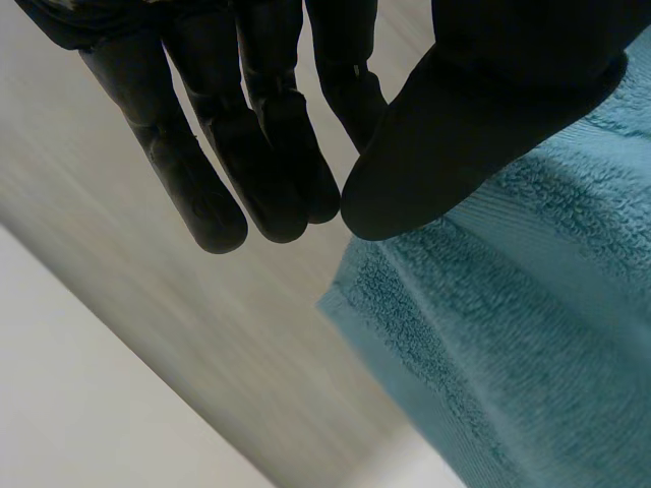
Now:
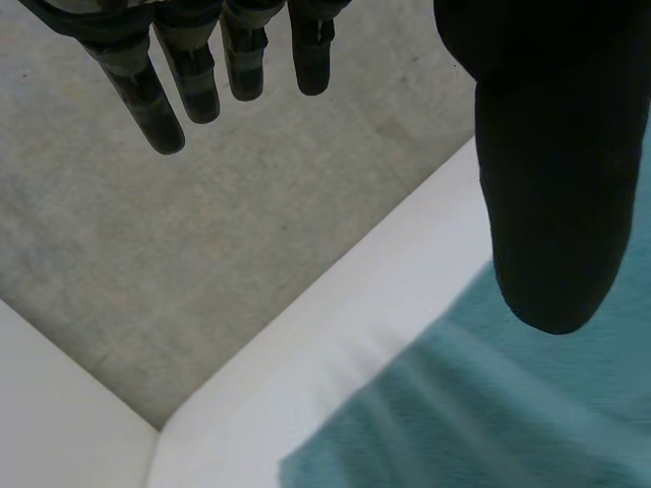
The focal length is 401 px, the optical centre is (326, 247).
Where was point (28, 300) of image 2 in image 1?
[188, 381]
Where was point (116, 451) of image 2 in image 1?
out of view
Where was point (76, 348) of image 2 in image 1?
[234, 431]
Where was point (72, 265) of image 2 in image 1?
[229, 343]
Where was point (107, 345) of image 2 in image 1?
[264, 427]
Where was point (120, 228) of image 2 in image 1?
[275, 300]
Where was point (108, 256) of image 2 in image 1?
[263, 332]
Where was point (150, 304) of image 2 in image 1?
[306, 381]
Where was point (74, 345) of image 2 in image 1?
[232, 428]
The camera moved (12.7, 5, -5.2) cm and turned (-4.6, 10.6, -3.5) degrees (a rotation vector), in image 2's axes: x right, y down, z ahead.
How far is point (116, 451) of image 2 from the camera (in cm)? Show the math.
Same point in image 1: out of view, so can't triangulate
Estimated depth ≈ 49.7 cm
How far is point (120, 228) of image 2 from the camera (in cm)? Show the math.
Same point in image 1: (275, 300)
Lens distortion: small
Without the rotation = (275, 300) rotated by (4.6, -10.6, 3.5) degrees = (195, 263)
Shift in x = 195 - 120 = 75 px
Pixels from centre = 195 - 326 = -131 px
Depth = (focal length * move right - pixels from centre * move ahead) / shift = (401 * 12.7 - (-131) * (-5.2)) / 75 = (5092.7 - 681.2) / 75 = 4411.5 / 75 = 58.8 cm
